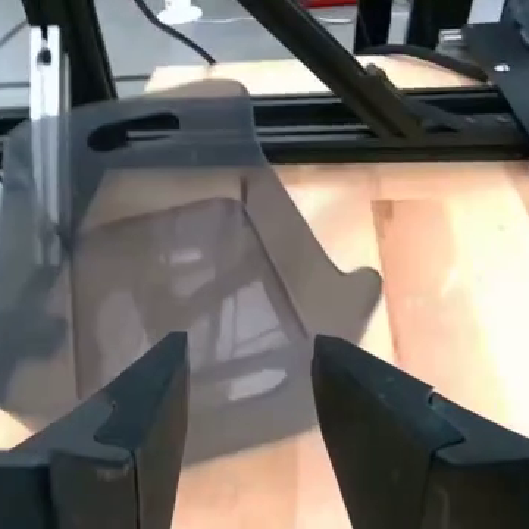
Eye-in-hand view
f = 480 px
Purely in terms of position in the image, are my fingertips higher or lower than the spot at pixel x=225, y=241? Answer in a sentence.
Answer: In the image, the fingertips appear lower than the spot at pixel x=225, y=241.
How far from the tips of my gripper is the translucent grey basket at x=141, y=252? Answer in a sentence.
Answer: It measures 19.8 cm.
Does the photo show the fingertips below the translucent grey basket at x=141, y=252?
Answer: Yes.
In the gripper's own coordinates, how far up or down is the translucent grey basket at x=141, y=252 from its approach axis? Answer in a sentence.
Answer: The gripper should go 4.0 cm down.
